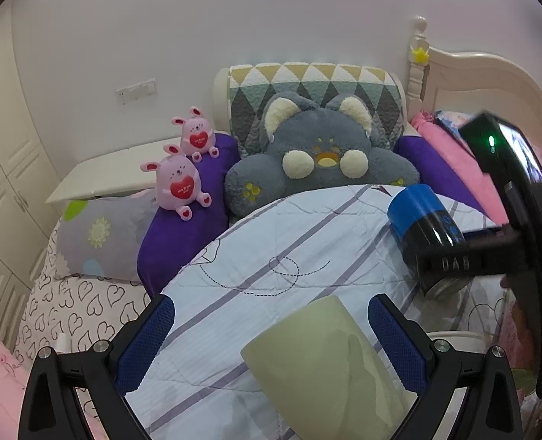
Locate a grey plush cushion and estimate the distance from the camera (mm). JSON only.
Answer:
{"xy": [320, 165], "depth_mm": 691}

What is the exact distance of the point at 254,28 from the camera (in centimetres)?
69.6

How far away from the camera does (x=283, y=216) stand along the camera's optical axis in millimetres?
276

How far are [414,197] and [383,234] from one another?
59 mm

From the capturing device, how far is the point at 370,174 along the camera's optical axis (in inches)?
26.71

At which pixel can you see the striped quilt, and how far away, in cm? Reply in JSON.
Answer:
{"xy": [275, 252], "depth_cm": 24.1}

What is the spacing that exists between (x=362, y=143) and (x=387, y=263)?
0.569m

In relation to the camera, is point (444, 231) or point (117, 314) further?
point (117, 314)

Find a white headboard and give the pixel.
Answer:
[476,78]

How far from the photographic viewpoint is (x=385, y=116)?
2.423 ft

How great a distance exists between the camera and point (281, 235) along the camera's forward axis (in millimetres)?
256

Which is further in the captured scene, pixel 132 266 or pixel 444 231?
pixel 132 266

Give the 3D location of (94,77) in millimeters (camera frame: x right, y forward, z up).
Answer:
(-876, 753, 726)

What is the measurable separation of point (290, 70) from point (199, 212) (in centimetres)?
63.2

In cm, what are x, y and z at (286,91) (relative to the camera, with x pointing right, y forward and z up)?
(5.2, 71.9, 44.3)

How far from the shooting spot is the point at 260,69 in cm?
75.0

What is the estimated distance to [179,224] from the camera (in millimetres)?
478

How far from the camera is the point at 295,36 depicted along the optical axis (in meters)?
0.717

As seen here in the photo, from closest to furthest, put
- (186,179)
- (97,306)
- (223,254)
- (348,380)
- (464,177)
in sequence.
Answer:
(348,380) → (223,254) → (186,179) → (464,177) → (97,306)

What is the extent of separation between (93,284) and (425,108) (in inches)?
63.84

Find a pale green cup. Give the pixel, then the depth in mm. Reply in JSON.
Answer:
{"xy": [332, 381], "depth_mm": 98}
